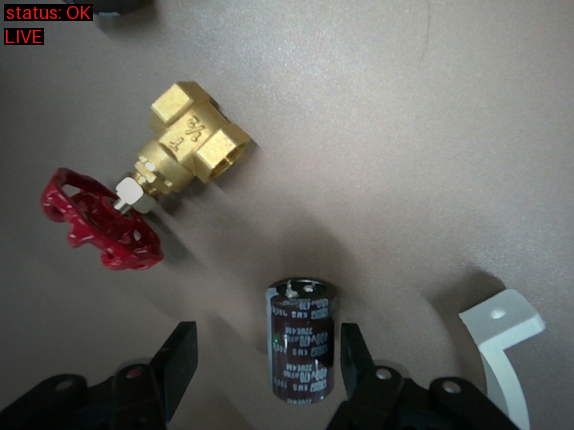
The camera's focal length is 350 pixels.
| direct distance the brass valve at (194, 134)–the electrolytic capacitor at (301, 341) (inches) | 3.6 |
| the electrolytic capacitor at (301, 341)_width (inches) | 1.1 |
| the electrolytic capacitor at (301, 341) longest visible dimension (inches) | 2.1 |
